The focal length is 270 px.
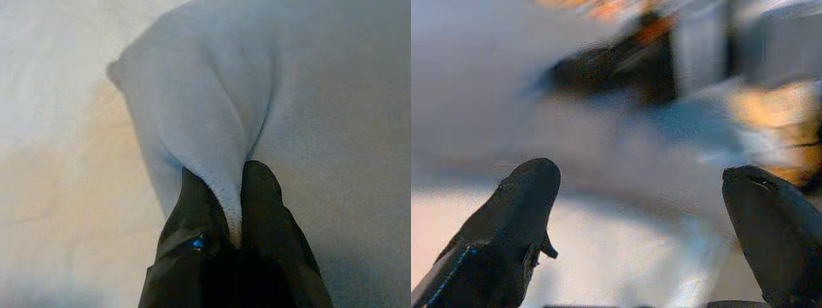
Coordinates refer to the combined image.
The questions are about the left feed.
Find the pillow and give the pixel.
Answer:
(203, 95)

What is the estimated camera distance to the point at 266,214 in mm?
65

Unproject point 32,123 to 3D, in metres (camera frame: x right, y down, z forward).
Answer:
(-0.191, -0.034, 0.291)

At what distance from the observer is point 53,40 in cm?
35.8

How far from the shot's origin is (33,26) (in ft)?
1.225

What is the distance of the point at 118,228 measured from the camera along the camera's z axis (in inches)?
9.11

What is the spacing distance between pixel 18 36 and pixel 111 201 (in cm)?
29.4

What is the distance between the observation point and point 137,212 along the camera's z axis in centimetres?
23.7

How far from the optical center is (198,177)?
0.247ft

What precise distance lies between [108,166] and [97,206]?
41 millimetres

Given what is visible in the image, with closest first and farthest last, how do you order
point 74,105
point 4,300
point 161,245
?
point 161,245, point 4,300, point 74,105

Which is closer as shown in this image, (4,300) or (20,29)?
(4,300)

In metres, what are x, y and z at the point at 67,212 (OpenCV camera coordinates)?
(-0.125, 0.053, 0.240)

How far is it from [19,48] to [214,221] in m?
0.412

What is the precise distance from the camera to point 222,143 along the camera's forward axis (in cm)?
8.6

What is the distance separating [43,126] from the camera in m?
0.288

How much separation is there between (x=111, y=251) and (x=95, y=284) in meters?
0.026

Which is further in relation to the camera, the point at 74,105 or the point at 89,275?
the point at 74,105
